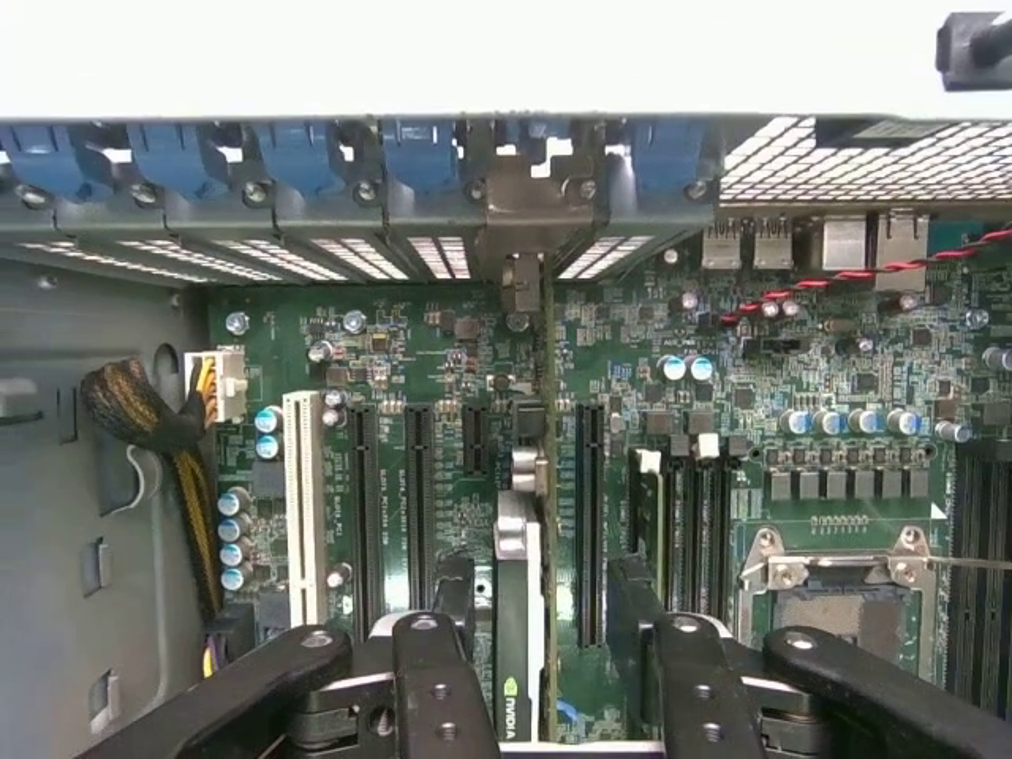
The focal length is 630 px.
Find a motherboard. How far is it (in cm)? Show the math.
Pixel: (750, 434)
Edge pixels: (220, 533), (955, 460)
Size in pixels = sqrt((955 - 220)^2 + (533 - 460)^2) = 739 px
Real size ≈ 27.3 cm
Distance = focal length * real size / size in pixels = 630 * 27.3 / 739 = 23.3 cm
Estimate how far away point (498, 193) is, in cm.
11.4
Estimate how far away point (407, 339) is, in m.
0.225
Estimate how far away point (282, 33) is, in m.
0.072
